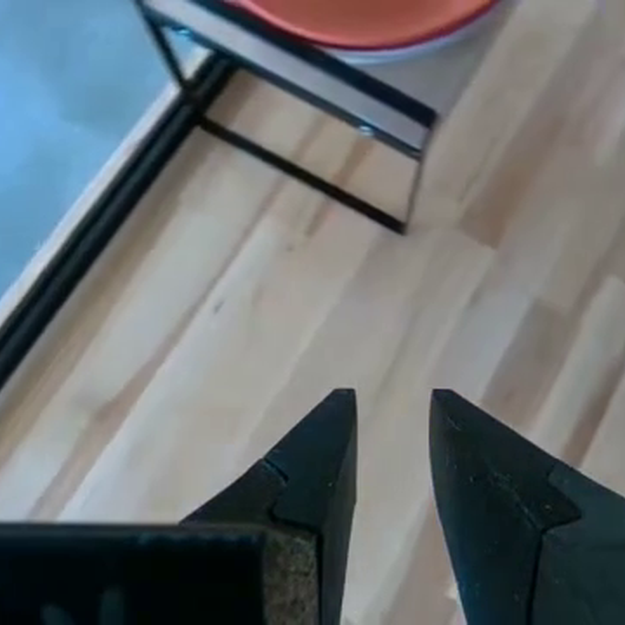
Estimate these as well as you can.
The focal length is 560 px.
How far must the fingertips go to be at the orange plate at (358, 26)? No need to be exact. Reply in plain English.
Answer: Around 25 centimeters to the orange plate.
